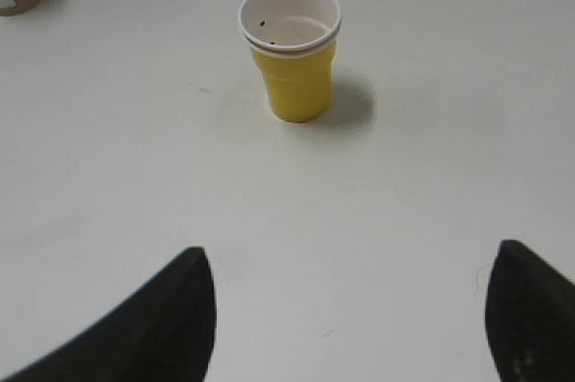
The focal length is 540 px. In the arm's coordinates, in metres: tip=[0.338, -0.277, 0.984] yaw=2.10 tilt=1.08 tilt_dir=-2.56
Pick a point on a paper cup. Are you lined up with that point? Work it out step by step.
Paper cup: at (291, 52)
Spot straight below the gripper: below the picture
Gap right in the picture ≈ -0.046 m
Gap up in the picture ≈ 0.226 m
Picture right, in the arm's axes = (cos(yaw), sin(yaw)) = (cos(2.10), sin(2.10)) = (-0.505, 0.863)
Picture up, in the arm's axes = (-sin(yaw), cos(yaw)) = (-0.863, -0.505)
Move = gap right * picture right + gap up * picture up = -0.046 * (-0.505, 0.863) + 0.226 * (-0.863, -0.505) = (-0.172, -0.154) m
New position = tip + move = (0.338, -0.277) + (-0.172, -0.154) = (0.166, -0.431) m
Distance to move = sqrt((-0.172)^2 + (-0.154)^2) = 0.231 m
Lined up (within 0.02 m)? 0.231 >= 0.02, so no
